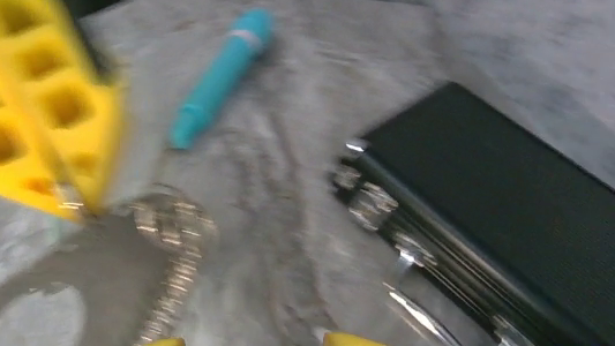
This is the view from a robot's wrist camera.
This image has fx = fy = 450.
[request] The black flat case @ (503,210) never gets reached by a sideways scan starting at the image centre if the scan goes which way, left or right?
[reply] left
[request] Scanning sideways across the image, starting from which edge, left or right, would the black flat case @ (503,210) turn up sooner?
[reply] right
